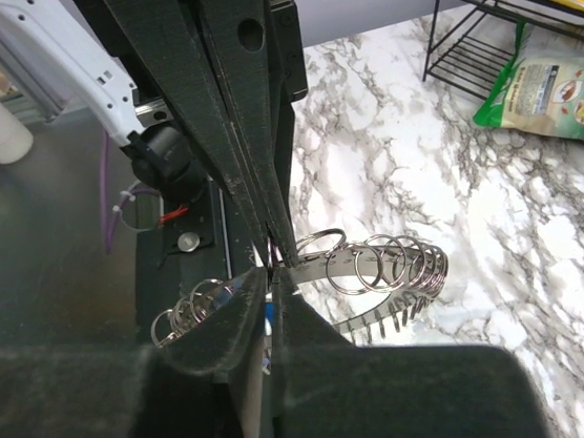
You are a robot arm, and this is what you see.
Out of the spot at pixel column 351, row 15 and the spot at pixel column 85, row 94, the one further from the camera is the spot at pixel column 351, row 15.
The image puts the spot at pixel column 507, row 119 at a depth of 0.519 meters.
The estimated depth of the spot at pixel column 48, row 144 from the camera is 0.713 meters.
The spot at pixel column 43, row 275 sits 0.574 meters from the camera.
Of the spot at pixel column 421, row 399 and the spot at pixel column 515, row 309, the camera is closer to the spot at pixel column 421, row 399.
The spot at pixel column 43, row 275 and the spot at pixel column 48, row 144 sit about 0.264 meters from each other.
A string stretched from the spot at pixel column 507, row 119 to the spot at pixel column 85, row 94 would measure 0.500 meters.
